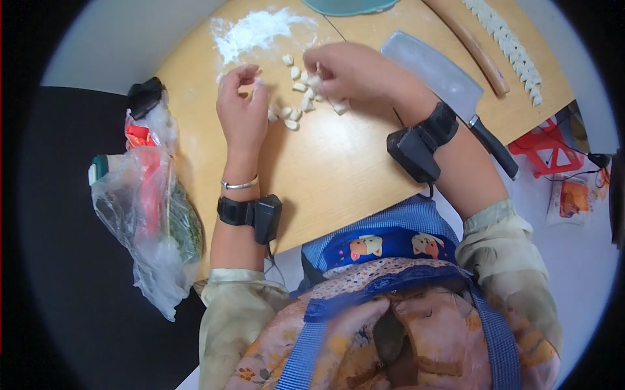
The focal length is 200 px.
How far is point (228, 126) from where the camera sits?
0.731ft

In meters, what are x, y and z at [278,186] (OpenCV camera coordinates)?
(-0.066, -0.021, 0.307)

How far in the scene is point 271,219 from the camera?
0.836 ft

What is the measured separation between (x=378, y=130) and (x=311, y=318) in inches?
10.17

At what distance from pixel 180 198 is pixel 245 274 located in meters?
0.216

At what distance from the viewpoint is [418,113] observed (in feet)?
0.578

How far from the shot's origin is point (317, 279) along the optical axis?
0.380 meters

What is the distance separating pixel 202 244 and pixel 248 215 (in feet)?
0.595

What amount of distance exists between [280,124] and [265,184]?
0.099 meters

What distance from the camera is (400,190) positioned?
0.272 metres

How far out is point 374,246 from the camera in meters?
0.348

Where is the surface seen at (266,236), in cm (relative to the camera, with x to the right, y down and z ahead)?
(-7.6, 5.2, 27.1)

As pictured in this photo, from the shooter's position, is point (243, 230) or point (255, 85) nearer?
point (255, 85)

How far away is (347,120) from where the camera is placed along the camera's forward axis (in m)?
0.272

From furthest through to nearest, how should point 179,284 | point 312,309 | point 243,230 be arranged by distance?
point 179,284 > point 243,230 > point 312,309

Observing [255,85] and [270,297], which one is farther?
[270,297]

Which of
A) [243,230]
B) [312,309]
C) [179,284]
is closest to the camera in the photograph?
[312,309]

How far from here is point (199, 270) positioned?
357mm

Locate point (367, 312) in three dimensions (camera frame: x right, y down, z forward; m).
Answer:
(0.045, 0.111, 0.171)

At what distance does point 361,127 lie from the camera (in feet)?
0.883

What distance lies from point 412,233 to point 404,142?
24.4 cm

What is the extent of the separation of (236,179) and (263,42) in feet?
0.886

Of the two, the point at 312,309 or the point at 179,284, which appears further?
the point at 179,284
